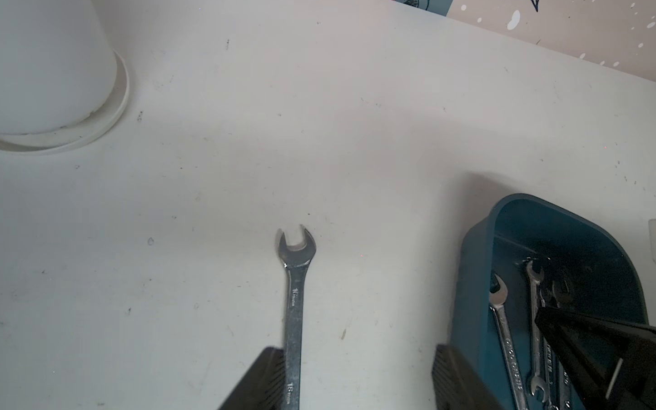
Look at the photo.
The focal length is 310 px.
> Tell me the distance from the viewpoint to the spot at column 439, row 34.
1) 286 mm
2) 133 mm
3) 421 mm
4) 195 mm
3
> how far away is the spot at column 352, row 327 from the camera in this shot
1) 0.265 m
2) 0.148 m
1
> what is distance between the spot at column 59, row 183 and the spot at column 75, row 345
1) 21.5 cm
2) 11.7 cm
2
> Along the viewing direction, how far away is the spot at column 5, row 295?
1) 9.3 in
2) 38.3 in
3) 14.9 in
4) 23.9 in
1
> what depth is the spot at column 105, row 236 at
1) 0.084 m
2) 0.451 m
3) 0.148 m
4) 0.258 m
4
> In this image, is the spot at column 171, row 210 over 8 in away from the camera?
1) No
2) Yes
2
